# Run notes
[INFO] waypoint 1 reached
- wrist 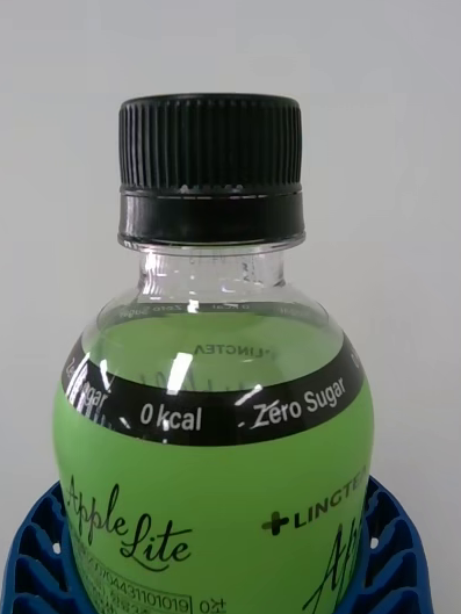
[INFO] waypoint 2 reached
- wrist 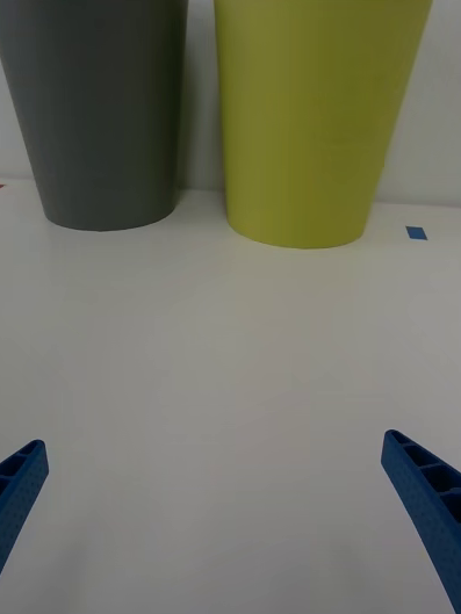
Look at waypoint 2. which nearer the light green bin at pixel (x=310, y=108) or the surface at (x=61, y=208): the light green bin at pixel (x=310, y=108)
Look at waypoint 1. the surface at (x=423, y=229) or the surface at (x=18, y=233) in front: the surface at (x=423, y=229)
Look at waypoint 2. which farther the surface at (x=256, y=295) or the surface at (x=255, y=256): the surface at (x=255, y=256)
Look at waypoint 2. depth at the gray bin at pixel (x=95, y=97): 41.9 centimetres
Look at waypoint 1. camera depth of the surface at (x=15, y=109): 35.9 centimetres
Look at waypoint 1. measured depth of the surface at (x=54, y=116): 35.0 centimetres
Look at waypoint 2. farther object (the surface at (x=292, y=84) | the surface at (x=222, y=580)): the surface at (x=292, y=84)
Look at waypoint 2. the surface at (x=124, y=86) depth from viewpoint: 42.3 centimetres
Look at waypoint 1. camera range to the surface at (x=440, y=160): 29.0 centimetres
